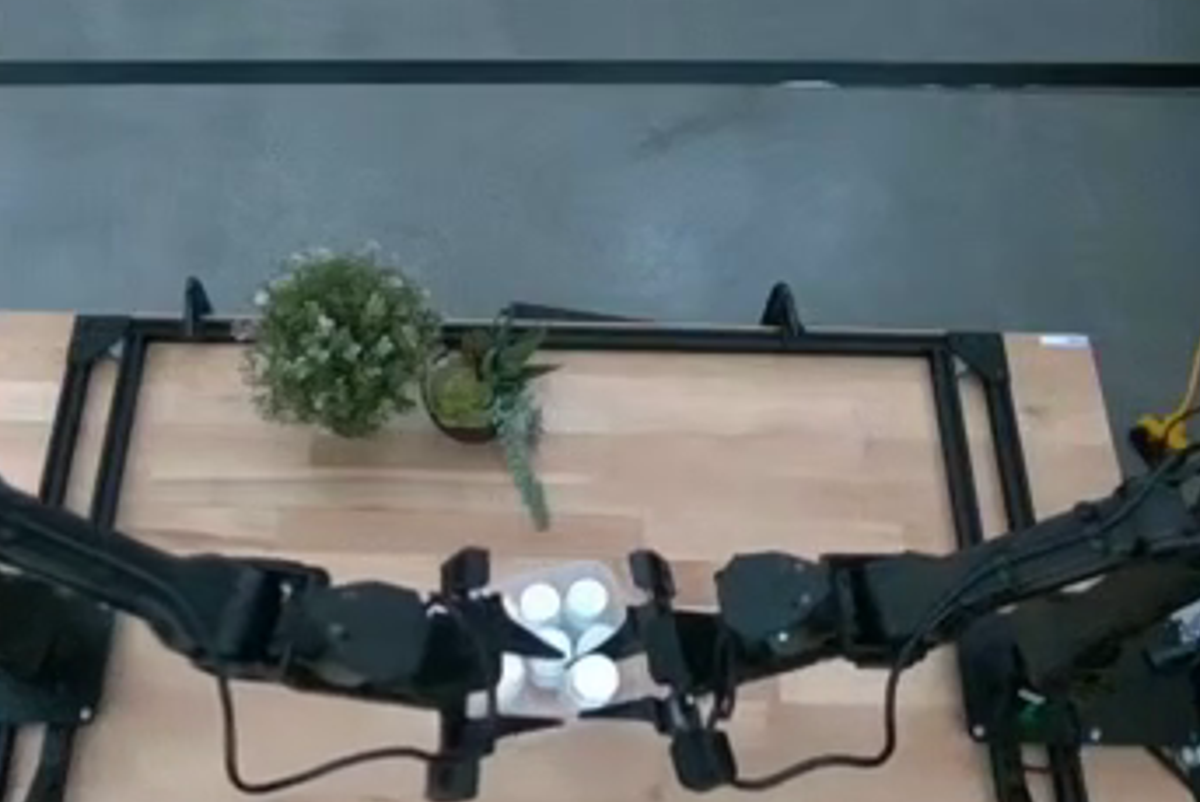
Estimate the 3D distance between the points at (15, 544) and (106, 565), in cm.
5.5
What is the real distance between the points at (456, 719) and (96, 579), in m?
0.264
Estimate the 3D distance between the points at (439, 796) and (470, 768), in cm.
3.2
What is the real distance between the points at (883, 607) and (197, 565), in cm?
47.6
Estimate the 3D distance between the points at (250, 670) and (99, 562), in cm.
11.6
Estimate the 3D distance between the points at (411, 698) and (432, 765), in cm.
5.0
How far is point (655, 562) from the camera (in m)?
0.875
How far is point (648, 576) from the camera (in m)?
0.868
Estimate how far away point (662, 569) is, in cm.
87.6
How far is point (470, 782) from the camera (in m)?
0.758
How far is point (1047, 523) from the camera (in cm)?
73.2
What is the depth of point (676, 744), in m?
0.828
